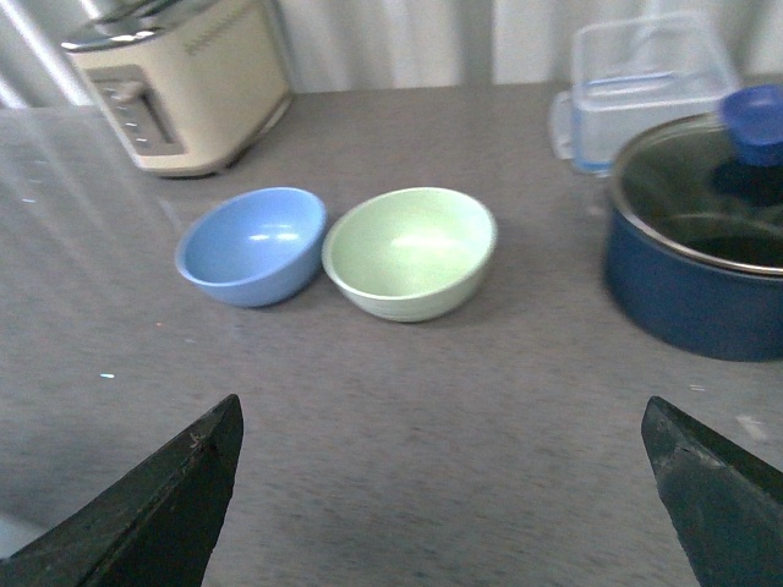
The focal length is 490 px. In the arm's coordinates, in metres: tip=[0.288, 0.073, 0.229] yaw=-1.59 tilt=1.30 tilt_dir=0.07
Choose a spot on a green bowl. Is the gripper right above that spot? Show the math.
Green bowl: pixel (410, 251)
Spot straight below the gripper: below the picture
Error right in the picture ~ -0.053 m
Error up in the picture ~ 0.270 m
Picture right, in the arm's axes = (cos(yaw), sin(yaw)) = (cos(-1.59), sin(-1.59)) = (-0.019, -1.000)
Picture up, in the arm's axes = (-sin(yaw), cos(yaw)) = (1.000, -0.019)
Move = error right * picture right + error up * picture up = -0.053 * (-0.019, -1.000) + 0.270 * (1.000, -0.019) = (0.271, 0.048) m
Goal = tip + move = (0.288, 0.073) + (0.271, 0.048) = (0.559, 0.121) m
Length of the move = sqrt(0.271**2 + 0.048**2) = 0.275 m
Lined up (within 0.02 m)? 0.275 >= 0.02, so no
